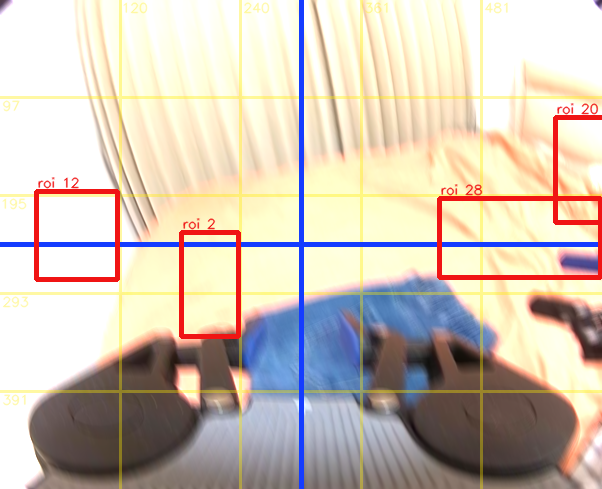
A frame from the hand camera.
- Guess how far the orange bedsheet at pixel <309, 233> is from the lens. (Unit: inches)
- 26 in
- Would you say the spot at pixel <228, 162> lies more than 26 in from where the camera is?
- Yes
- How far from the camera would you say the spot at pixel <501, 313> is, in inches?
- 14 in
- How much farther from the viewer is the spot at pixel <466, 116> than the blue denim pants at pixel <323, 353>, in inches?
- 50 in
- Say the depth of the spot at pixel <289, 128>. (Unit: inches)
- 61 in
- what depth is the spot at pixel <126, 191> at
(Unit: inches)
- 60 in
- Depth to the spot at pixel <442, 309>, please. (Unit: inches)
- 14 in
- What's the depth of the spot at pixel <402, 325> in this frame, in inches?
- 14 in
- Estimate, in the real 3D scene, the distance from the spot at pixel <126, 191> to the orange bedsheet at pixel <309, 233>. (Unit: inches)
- 58 in
